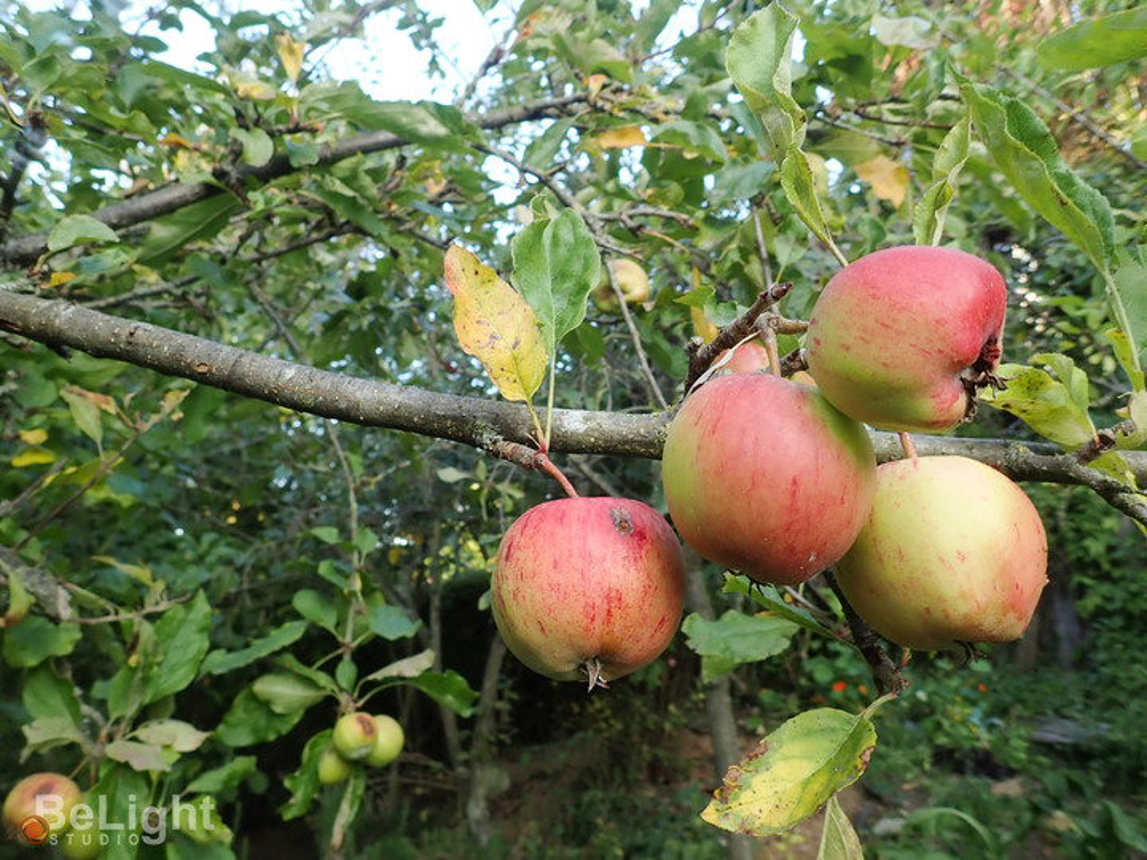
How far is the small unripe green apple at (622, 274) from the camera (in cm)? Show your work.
Edge pixels: (592, 291), (650, 290)
True size ≈ 5.0 cm
Size in pixels = √((650 − 592)² + (291 − 290)²) = 58 px
Focal length ≈ 740 px
Distance = focal length × true size / size in pixels = 740 × 5.0 / 58 = 63.8 cm
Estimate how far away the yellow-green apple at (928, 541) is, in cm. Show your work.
Edge pixels: (834, 569), (1047, 569)
True size ≈ 6.7 cm
Size in pixels = 1047 − 834 = 213 px
Distance = focal length × true size / size in pixels = 740 × 6.7 / 213 = 23.3 cm
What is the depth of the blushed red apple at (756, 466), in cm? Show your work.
Edge pixels: (662, 478), (877, 478)
True size ≈ 6.2 cm
Size in pixels = 877 − 662 = 215 px
Distance = focal length × true size / size in pixels = 740 × 6.2 / 215 = 21.3 cm
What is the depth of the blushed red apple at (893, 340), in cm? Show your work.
Edge pixels: (805, 339), (1002, 339)
True size ≈ 5.4 cm
Size in pixels = 1002 − 805 = 197 px
Distance = focal length × true size / size in pixels = 740 × 5.4 / 197 = 20.3 cm
